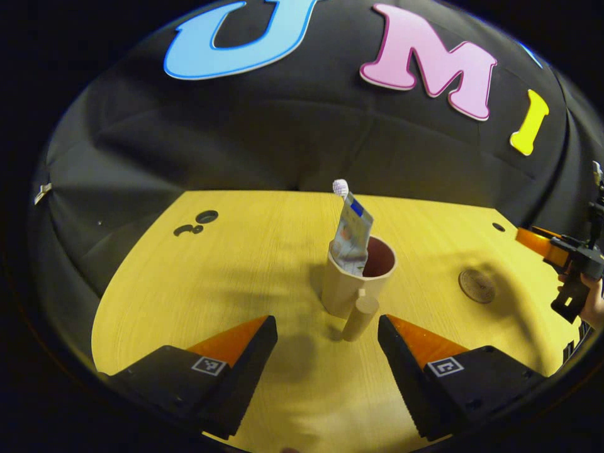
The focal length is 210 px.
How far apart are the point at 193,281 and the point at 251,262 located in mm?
104

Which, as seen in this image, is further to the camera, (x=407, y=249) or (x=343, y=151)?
(x=343, y=151)

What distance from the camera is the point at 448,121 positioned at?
30.7cm

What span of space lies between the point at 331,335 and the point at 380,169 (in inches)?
16.44

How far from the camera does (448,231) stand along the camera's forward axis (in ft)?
1.290

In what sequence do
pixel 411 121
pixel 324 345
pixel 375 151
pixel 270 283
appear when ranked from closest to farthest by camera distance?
pixel 324 345 → pixel 270 283 → pixel 411 121 → pixel 375 151

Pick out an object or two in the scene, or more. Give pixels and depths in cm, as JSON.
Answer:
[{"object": "cup", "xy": [350, 283], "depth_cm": 18.0}]

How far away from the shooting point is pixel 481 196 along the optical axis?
467mm

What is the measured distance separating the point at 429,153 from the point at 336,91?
276mm

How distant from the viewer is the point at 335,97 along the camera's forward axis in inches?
12.10

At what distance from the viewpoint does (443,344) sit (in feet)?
0.251

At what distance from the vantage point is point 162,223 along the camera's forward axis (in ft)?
1.278

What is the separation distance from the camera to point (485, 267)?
11.28 inches

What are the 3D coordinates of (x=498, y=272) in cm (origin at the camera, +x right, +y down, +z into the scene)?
(42.2, 11.4, 26.8)

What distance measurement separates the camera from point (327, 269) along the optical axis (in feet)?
0.680

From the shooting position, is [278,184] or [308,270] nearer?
[308,270]

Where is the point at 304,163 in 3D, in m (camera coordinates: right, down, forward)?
(0.004, -0.166, 0.445)

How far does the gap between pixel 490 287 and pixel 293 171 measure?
0.524m
